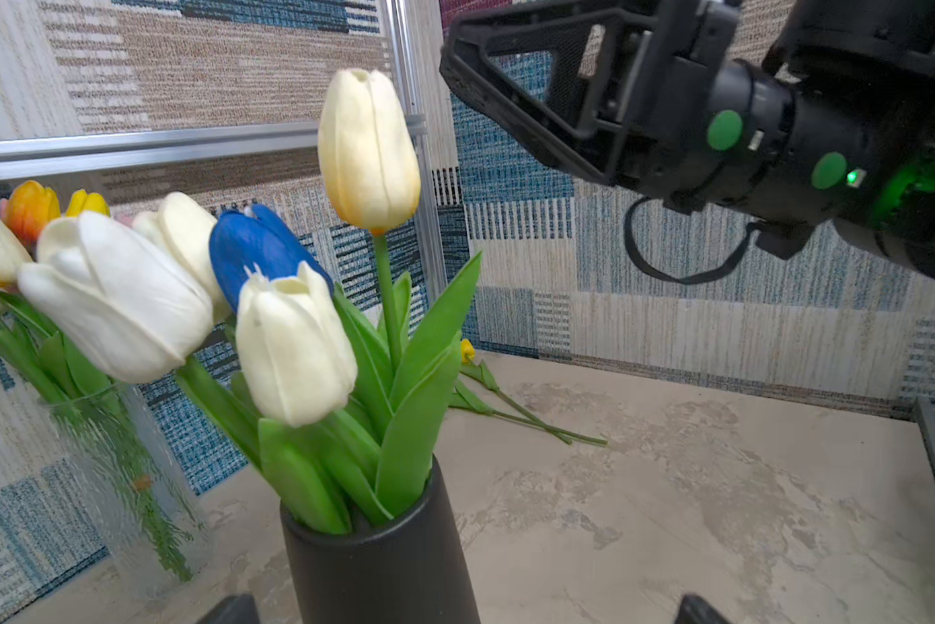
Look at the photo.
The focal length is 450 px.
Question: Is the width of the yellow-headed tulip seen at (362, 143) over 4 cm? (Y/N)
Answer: N

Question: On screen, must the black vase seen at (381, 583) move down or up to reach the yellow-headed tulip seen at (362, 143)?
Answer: up

